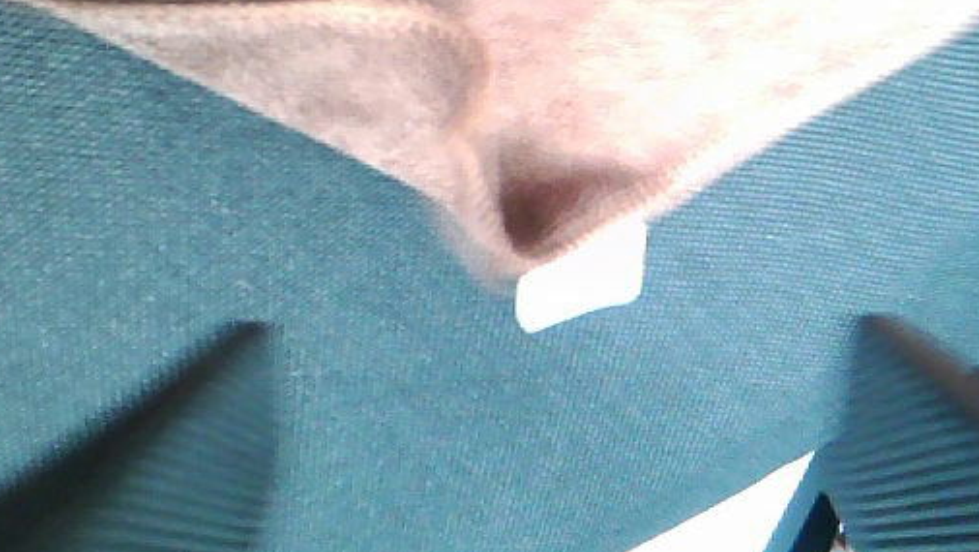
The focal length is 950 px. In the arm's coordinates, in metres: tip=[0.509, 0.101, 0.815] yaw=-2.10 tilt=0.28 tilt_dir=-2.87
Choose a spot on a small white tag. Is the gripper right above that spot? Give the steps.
Small white tag: pixel (598, 276)
Going straight down, the gripper lands at: (473, 89)
Gap right in the image ~ 0.028 m
Gap up in the image ~ -0.053 m
Image right, in the arm's axes = (cos(yaw), sin(yaw)) = (cos(-2.10), sin(-2.10)) = (-0.505, -0.863)
Image up, in the arm's axes = (-sin(yaw), cos(yaw)) = (0.863, -0.505)
Move = gap right * image right + gap up * image up = 0.028 * (-0.505, -0.863) + (-0.053) * (0.863, -0.505) = (-0.060, 0.003) m
Goal = tip + move = (0.509, 0.101) + (-0.060, 0.003) = (0.449, 0.104) m
Distance to move = sqrt((-0.060)**2 + 0.003**2) = 0.060 m
Lined up (within 0.02 m)? 0.060 >= 0.02, so no
